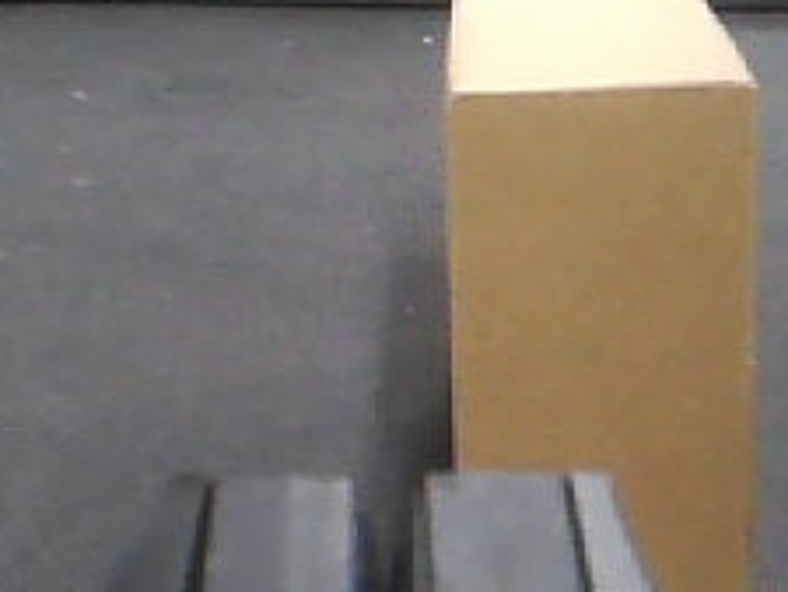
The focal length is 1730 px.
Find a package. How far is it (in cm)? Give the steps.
Position in the image: (600, 92)
Opposite edges: (453, 294), (754, 294)
Size in the image = 754 − 453 = 301 px
Physical size ≈ 5.3 cm
Distance from the camera = focal length × physical size ÷ size in the image = 1730 × 5.3 ÷ 301 = 30.5 cm
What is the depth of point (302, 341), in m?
0.548
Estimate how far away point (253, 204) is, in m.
0.663
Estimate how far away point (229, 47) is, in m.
0.877
